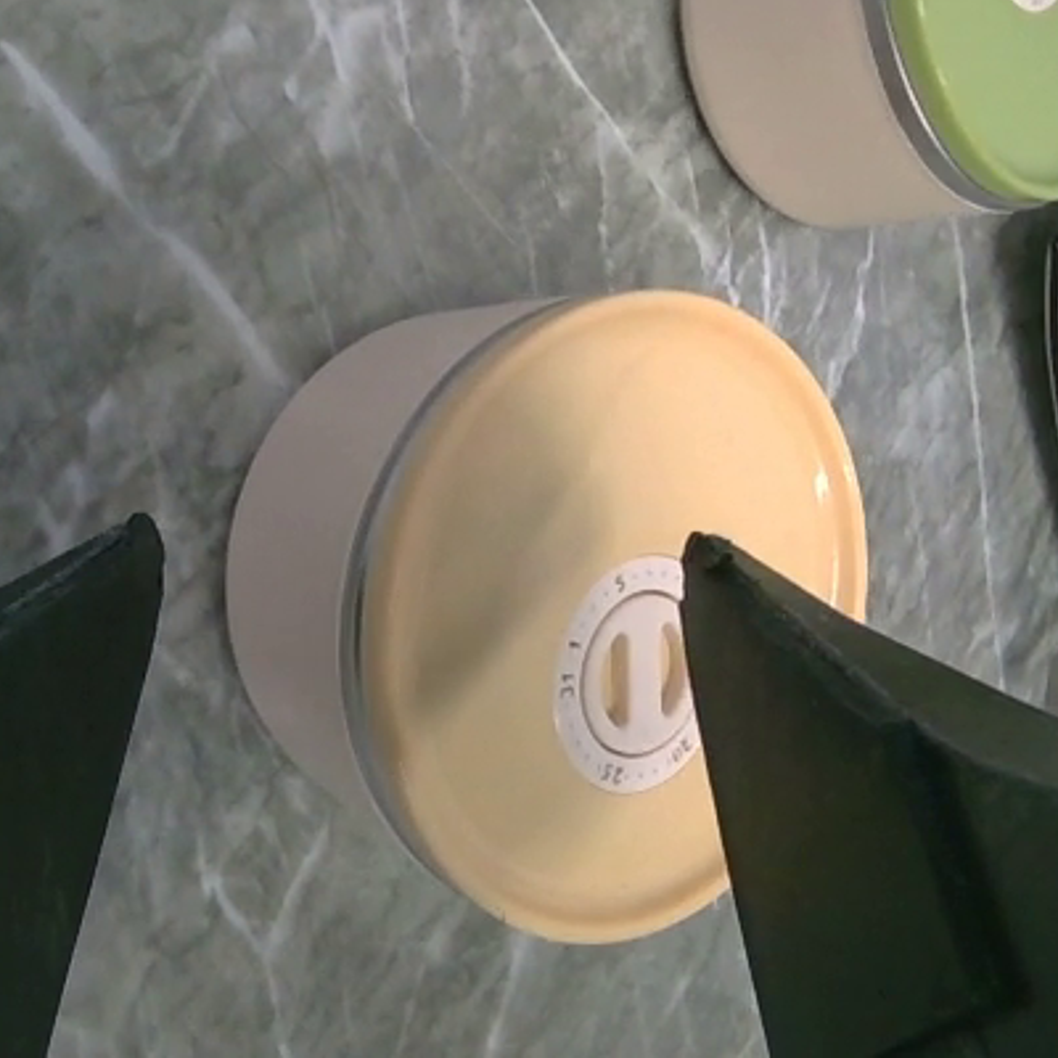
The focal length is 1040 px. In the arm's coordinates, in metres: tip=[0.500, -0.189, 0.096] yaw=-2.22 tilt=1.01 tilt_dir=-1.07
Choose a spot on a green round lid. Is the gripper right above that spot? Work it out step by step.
Green round lid: at (1019, 6)
Spot straight below the gripper: (389, 547)
Error right in the image: about 0.169 m
Error up in the image: about 0.121 m
Image right, in the arm's axes = (cos(yaw), sin(yaw)) = (cos(-2.22), sin(-2.22)) = (-0.605, -0.797)
Image up, in the arm's axes = (-sin(yaw), cos(yaw)) = (0.797, -0.605)
Move = error right * image right + error up * image up = 0.169 * (-0.605, -0.797) + 0.121 * (0.797, -0.605) = (-0.006, -0.208) m
New position = tip + move = (0.500, -0.189) + (-0.006, -0.208) = (0.494, -0.397) m
Length of the move = sqrt((-0.006)^2 + (-0.208)^2) = 0.208 m
Lined up (within 0.02 m)? 0.208 >= 0.02, so no
